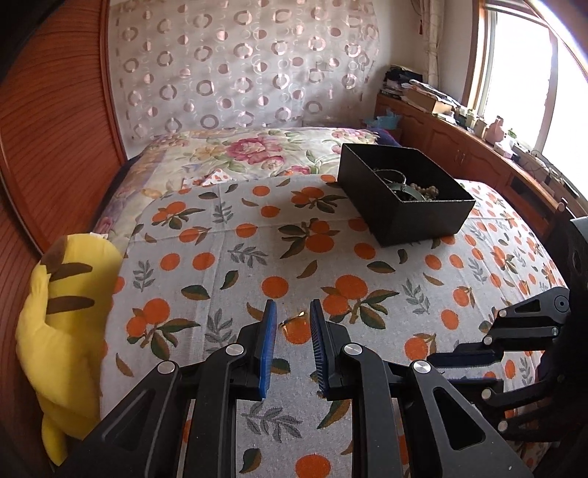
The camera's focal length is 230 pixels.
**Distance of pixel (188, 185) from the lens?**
29.2 in

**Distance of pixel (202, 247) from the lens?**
8.0 in

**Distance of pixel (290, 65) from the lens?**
56.4 in

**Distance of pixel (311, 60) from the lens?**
55.8 in

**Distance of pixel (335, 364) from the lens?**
2.9 in

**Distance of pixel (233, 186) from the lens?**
10.7 in

